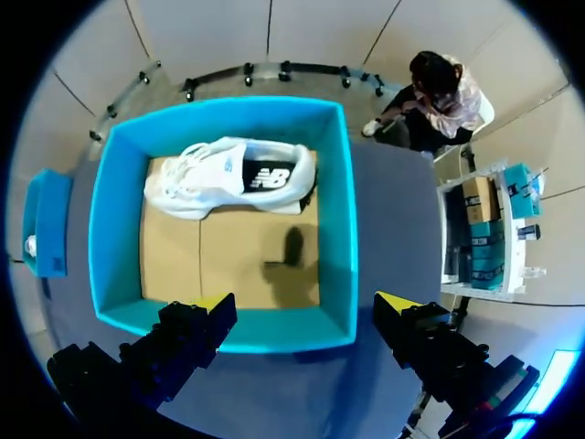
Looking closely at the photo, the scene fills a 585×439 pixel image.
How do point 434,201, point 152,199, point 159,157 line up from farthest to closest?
point 434,201 → point 159,157 → point 152,199

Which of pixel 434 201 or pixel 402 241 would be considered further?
pixel 434 201

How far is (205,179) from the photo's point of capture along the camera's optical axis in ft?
0.708

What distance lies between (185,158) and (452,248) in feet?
5.055

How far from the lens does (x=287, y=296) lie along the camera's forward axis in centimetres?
31.1

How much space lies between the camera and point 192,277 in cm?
28.7

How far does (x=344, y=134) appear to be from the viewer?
0.703ft

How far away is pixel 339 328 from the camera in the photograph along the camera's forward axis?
0.705 ft

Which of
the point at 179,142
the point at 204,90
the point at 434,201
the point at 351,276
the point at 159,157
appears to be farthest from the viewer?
the point at 204,90

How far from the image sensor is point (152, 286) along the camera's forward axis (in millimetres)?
268

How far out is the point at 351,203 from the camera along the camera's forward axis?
0.205m

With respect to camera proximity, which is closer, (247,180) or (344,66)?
(247,180)

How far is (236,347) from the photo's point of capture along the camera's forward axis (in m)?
0.166

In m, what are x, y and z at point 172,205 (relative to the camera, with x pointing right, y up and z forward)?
(-0.202, 0.030, 0.241)

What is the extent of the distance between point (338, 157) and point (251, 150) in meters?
0.124

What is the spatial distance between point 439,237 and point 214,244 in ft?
1.612

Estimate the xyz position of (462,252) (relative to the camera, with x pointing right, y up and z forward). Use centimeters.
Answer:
(108.7, -19.2, 98.8)

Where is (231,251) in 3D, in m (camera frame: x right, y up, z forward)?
(-0.123, -0.044, 0.305)

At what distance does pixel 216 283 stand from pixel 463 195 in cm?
140.6

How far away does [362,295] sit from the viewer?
34.0 cm

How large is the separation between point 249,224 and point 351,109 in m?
1.431

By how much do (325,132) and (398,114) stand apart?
45.27 inches

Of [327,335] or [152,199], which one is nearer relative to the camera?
[327,335]
